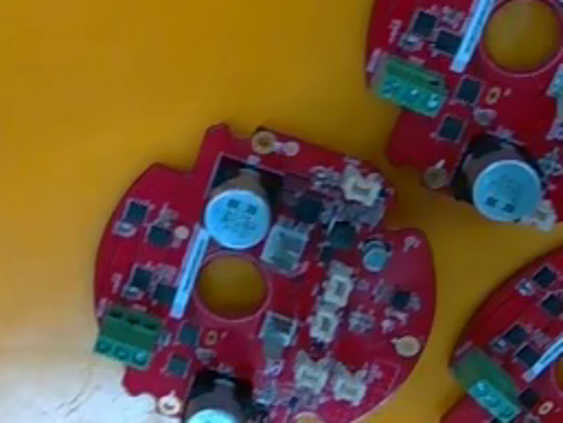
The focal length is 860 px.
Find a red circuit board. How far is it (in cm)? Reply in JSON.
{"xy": [320, 215], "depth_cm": 22.3}
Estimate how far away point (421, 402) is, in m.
0.256
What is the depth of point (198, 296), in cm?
23.4
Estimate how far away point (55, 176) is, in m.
0.229
